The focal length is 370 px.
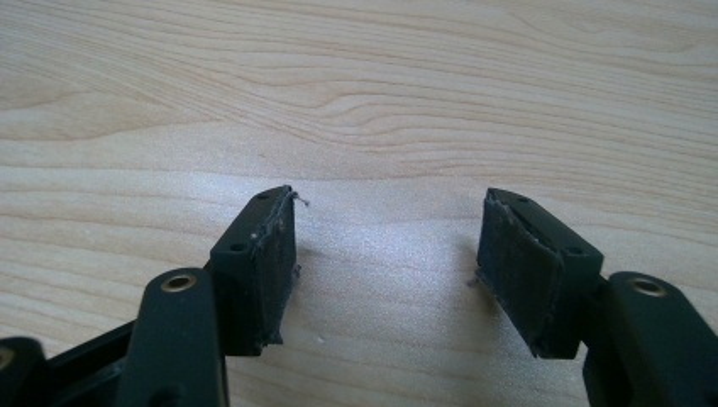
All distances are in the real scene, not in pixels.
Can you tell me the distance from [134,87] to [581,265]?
15.8cm

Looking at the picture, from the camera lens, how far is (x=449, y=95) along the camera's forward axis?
14.1 centimetres

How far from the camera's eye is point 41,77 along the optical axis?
144mm

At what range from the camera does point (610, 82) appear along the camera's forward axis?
145mm

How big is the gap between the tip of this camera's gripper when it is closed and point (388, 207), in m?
0.007

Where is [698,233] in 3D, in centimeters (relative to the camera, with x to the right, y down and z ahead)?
(10.6, 0.9, 11.4)

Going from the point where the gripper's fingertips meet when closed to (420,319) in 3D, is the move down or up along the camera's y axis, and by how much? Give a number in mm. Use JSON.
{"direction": "down", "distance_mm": 25}

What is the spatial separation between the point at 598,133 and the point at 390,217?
0.084 meters

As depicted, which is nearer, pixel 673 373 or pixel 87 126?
pixel 673 373

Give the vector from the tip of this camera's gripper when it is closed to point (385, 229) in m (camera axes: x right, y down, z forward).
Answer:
(-0.001, 0.002, 0.001)

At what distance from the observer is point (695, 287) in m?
0.105

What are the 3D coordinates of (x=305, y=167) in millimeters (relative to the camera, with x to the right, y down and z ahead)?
(-18, -12, 124)

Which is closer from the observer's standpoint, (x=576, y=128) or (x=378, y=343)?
(x=378, y=343)

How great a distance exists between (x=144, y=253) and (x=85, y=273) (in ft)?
0.055

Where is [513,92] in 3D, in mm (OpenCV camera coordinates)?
(60, -43, 142)

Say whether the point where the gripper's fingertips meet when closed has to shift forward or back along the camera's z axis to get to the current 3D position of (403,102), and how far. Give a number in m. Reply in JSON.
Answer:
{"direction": "forward", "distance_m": 0.026}

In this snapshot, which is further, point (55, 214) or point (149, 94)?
point (149, 94)

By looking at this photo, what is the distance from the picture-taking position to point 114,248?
0.109 m

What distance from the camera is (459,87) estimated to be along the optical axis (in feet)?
0.468

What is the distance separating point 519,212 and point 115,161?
4.99 inches

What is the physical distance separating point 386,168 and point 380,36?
0.068m

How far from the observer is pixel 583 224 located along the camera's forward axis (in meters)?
0.115

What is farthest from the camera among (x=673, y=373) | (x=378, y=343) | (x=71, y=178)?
(x=71, y=178)

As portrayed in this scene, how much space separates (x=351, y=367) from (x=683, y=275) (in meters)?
0.100

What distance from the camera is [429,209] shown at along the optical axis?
0.383ft

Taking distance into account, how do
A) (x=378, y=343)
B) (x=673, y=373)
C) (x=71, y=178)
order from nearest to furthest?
(x=673, y=373) < (x=378, y=343) < (x=71, y=178)

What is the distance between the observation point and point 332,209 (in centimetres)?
11.6
